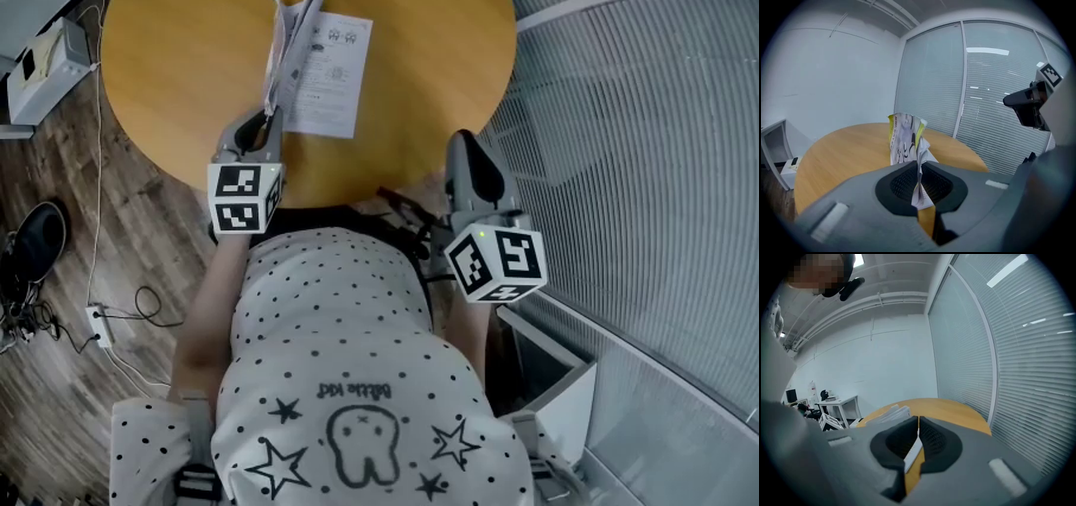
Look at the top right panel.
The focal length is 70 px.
Estimate the distance between the camera and the spot at (865, 67). (Unit: cm) A rough figure will do. Answer in JSON.
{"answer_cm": 95}
From where this photo was taken, how far away is the spot at (906, 68) (cm)? A rough figure will do. Answer in JSON.
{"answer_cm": 111}
distance from camera to the spot at (863, 145) (cm)? A rough figure will do. Answer in JSON.
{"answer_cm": 31}
Is the separation between the spot at (960, 101) and the camera under 200 cm? Answer in JSON.
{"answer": true}
Relative to the camera, is the spot at (883, 73) farther off than the spot at (964, 123)? Answer in JSON.
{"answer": true}
